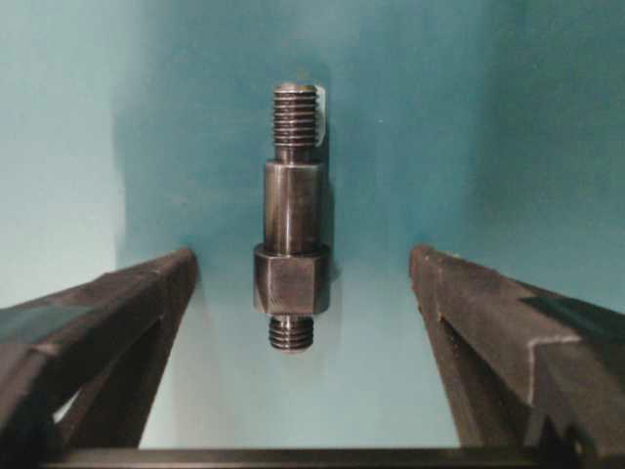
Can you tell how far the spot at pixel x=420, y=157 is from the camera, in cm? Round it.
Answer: 16 cm
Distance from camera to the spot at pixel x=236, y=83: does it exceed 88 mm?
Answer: Yes
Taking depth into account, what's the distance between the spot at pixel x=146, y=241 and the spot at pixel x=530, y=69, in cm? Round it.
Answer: 11 cm
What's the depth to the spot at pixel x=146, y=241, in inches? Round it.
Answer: 7 in
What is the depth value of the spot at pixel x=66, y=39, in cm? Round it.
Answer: 15 cm
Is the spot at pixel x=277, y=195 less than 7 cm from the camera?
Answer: No
